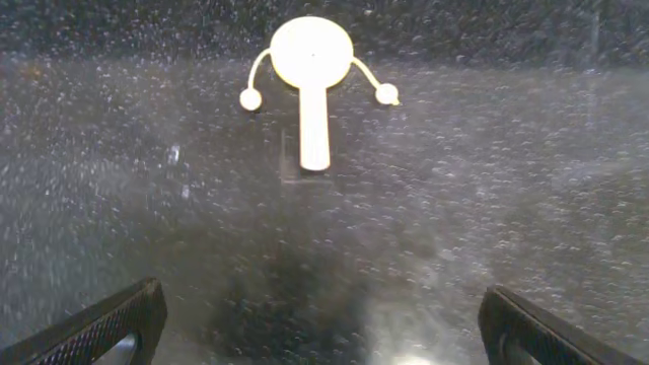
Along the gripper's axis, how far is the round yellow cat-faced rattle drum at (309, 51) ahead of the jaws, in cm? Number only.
14.0
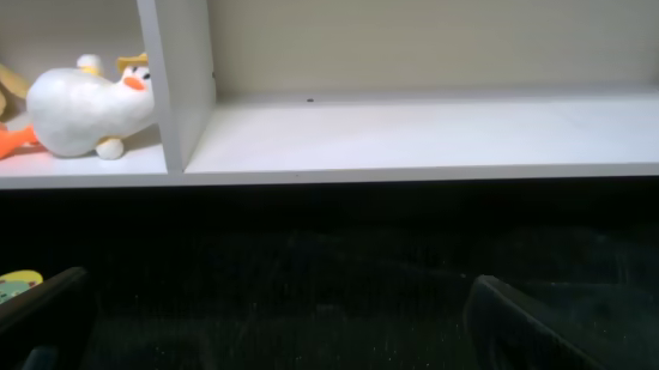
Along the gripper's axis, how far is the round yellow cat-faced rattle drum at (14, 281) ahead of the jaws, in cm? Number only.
15.8
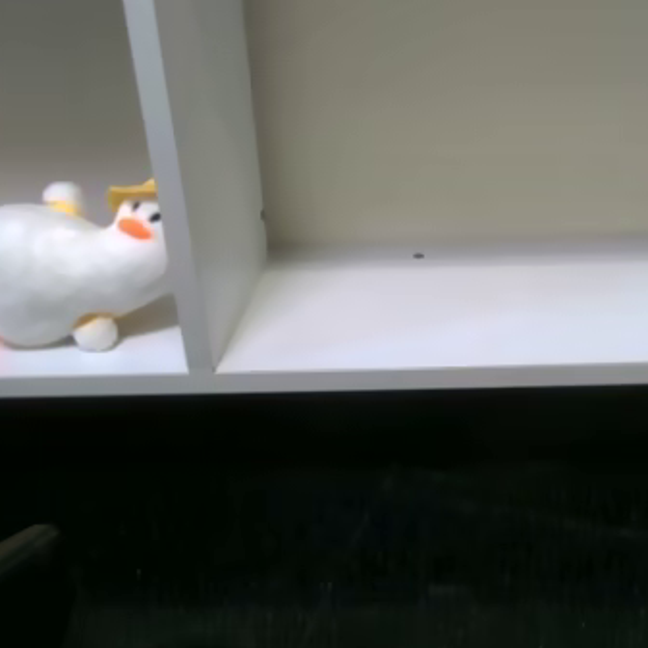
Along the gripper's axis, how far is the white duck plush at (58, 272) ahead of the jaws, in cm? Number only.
23.4
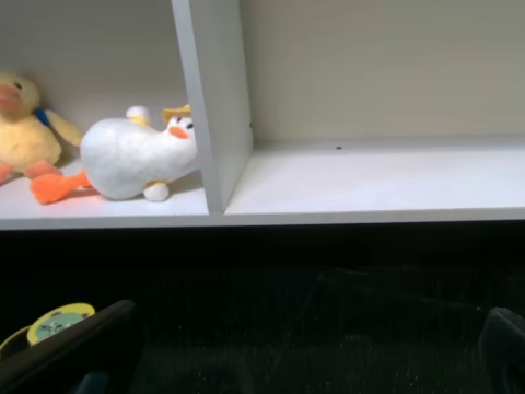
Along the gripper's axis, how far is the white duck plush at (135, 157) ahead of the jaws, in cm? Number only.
23.4
